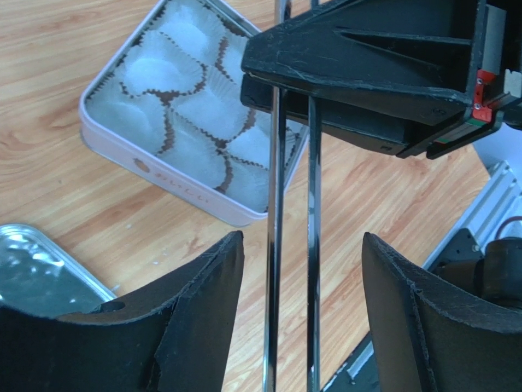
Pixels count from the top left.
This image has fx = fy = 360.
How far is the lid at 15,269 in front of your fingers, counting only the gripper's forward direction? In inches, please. ~1.8 in.
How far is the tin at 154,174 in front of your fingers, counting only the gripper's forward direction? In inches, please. ~5.3 in.
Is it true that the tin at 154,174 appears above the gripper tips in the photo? Yes.
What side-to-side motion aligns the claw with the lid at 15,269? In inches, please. Left 8.6 in.
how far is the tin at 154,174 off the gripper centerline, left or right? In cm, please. Left 13.3 cm.
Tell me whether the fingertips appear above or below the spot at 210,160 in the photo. Below.
